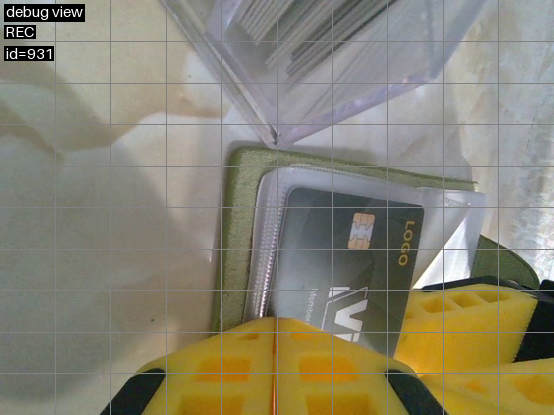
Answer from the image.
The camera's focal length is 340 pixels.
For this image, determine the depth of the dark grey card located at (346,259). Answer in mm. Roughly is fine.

99 millimetres, roughly.

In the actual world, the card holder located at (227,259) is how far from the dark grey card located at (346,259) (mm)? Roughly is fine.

About 36 millimetres apart.

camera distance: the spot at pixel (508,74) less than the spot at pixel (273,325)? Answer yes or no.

No

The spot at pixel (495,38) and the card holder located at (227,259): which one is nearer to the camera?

the card holder located at (227,259)

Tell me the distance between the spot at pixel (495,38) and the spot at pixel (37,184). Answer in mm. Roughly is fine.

Around 201 millimetres, point to point.

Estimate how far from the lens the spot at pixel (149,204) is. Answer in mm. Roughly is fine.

It's about 72 millimetres away.

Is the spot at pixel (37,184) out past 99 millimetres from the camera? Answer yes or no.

No

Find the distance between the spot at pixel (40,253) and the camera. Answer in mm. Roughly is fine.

I'd say 61 millimetres.

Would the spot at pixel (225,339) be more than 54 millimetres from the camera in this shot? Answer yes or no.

Yes

